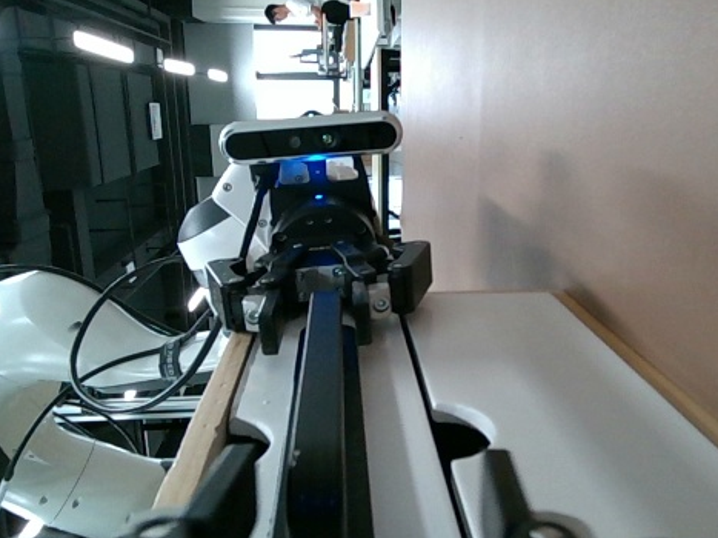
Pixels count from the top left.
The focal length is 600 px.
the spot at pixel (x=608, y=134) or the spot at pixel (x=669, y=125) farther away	The spot at pixel (x=608, y=134)
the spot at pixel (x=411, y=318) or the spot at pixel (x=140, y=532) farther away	The spot at pixel (x=411, y=318)
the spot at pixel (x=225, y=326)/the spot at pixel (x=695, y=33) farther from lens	The spot at pixel (x=225, y=326)
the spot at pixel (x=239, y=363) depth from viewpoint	28.5 centimeters
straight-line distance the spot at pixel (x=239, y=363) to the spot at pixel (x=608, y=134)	23.1 centimeters
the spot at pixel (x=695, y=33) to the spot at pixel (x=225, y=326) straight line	26.1 centimeters
